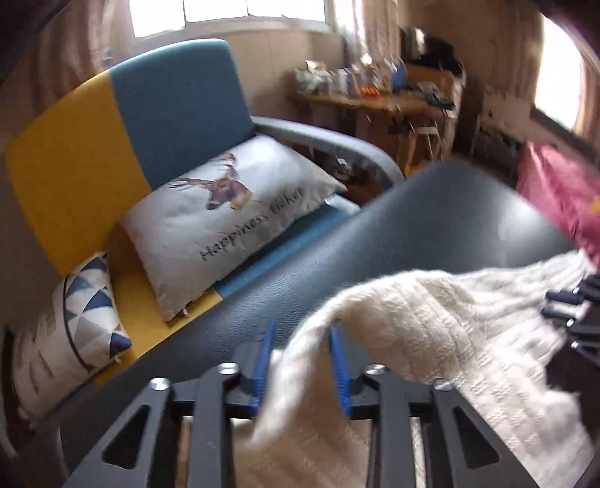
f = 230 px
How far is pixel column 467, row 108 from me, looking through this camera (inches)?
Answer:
Roughly 56.9 in.
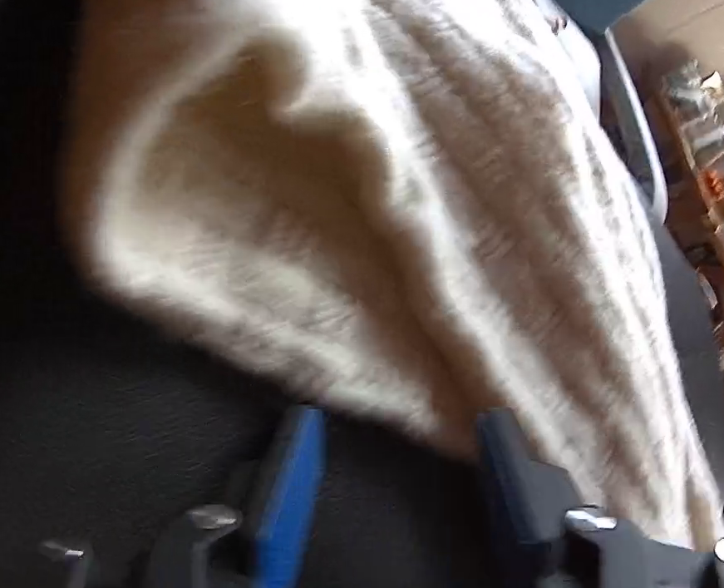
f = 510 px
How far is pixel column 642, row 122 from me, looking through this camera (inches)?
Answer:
Roughly 31.2 in.
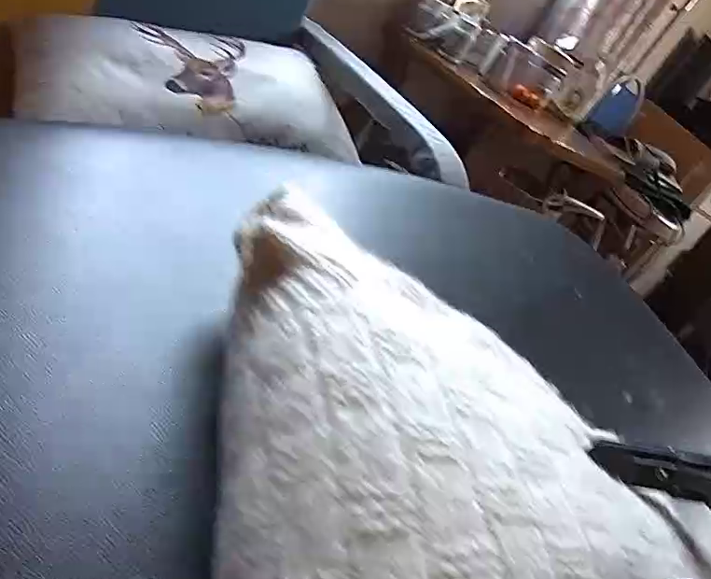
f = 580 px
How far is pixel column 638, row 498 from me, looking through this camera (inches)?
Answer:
Roughly 8.6 in.
